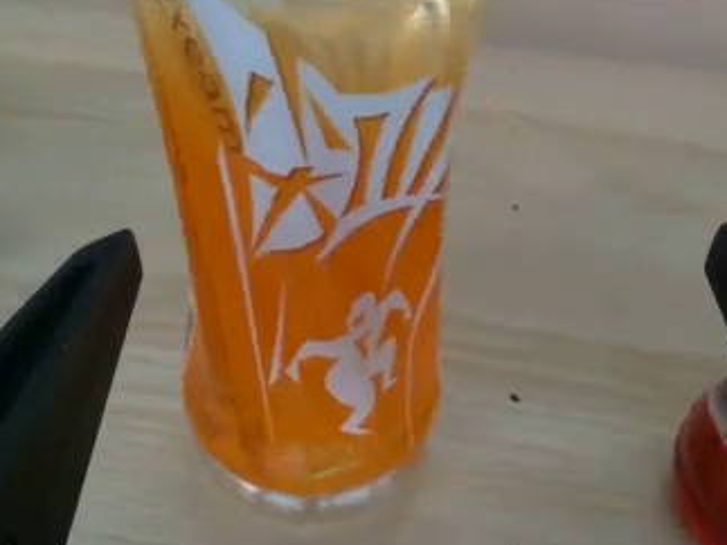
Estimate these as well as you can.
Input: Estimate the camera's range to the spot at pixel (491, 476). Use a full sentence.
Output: The camera sees the spot at pixel (491, 476) at a depth of 0.223 m.
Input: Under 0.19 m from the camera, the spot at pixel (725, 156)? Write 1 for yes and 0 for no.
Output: 0
